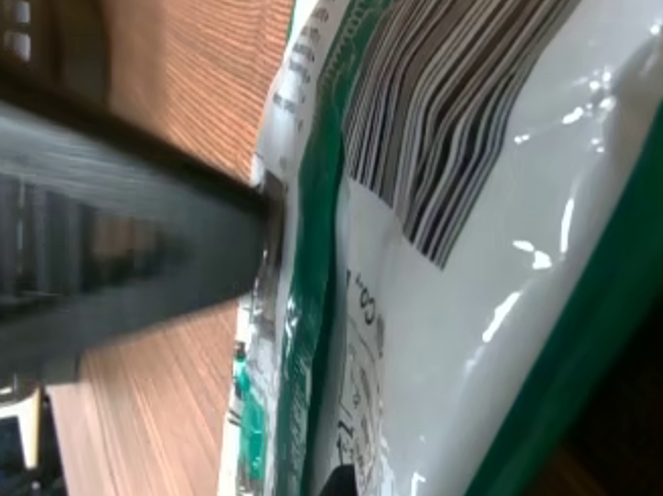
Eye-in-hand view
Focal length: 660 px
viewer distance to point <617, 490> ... 9.3 cm.
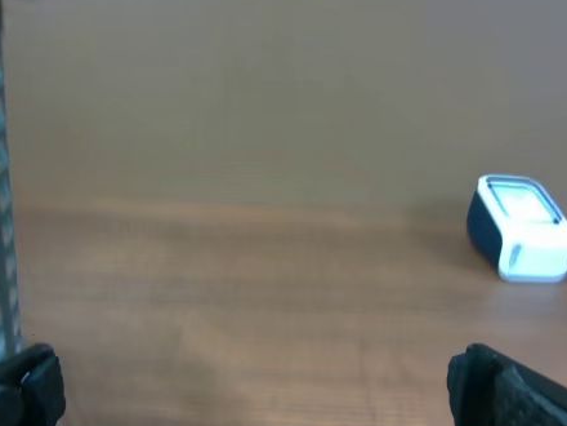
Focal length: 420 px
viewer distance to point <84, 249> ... 48.8 cm.
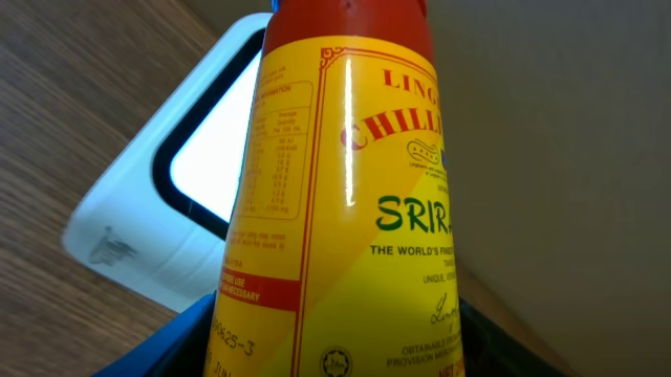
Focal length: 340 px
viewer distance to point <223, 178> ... 12.6 cm.
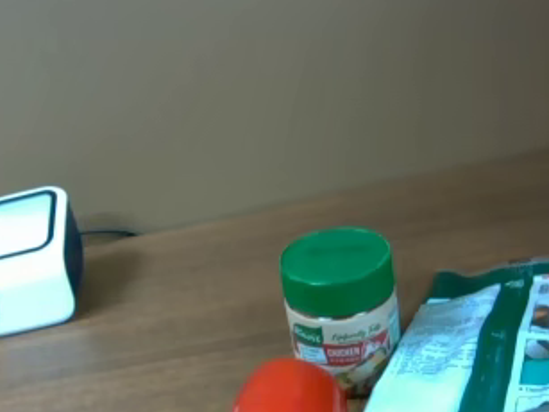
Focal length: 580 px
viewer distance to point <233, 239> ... 57.3 cm.
